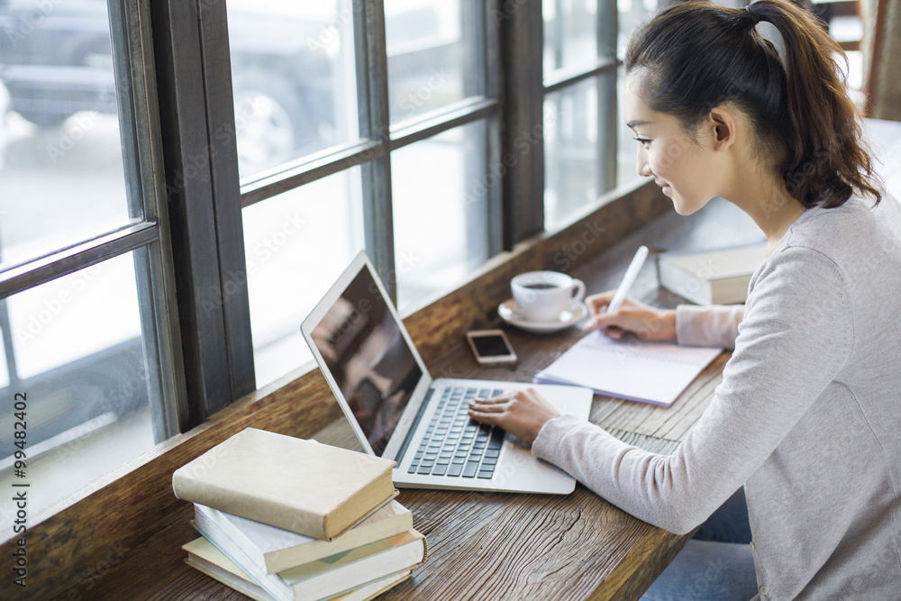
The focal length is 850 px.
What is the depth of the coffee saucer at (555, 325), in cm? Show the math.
Edge pixels: (497, 312), (587, 316)
Physical size: about 17.8 cm
Size in pixels = sqrt((587 - 497)^2 + (316 - 312)^2) = 90 px
Distance from the camera = focal length * physical size / size in pixels = 850 * 17.8 / 90 = 168.1 cm
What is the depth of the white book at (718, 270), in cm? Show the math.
Edge pixels: (658, 267), (765, 257)
Physical size: about 23.0 cm
Size in pixels = sqrt((765 - 658)^2 + (267 - 257)^2) = 107 px
Distance from the camera = focal length * physical size / size in pixels = 850 * 23.0 / 107 = 182.7 cm
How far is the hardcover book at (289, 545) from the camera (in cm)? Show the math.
Edge pixels: (194, 515), (411, 512)
Physical size: about 23.2 cm
Size in pixels = sqrt((411 - 194)^2 + (515 - 512)^2) = 217 px
Distance from the camera = focal length * physical size / size in pixels = 850 * 23.2 / 217 = 90.9 cm
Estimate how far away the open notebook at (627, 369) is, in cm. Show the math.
Edge pixels: (535, 380), (720, 349)
Physical size: about 33.3 cm
Size in pixels = sqrt((720 - 535)^2 + (380 - 349)^2) = 188 px
Distance from the camera = focal length * physical size / size in pixels = 850 * 33.3 / 188 = 150.6 cm
